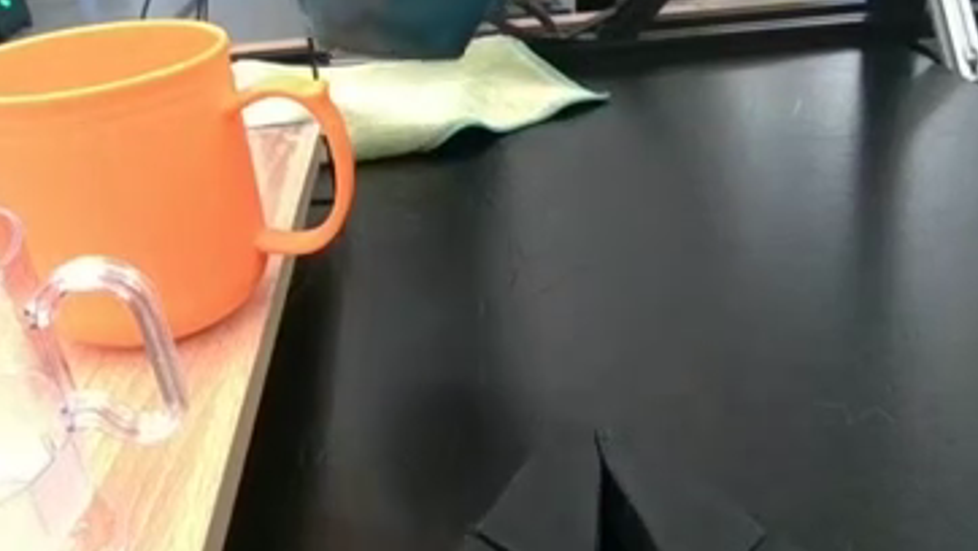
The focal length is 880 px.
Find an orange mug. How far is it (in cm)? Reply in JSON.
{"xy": [95, 109], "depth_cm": 23.6}
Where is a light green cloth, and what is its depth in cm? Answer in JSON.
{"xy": [409, 103], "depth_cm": 54.4}
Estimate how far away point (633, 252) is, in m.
0.404
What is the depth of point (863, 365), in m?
0.322
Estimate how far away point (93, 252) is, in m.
0.255
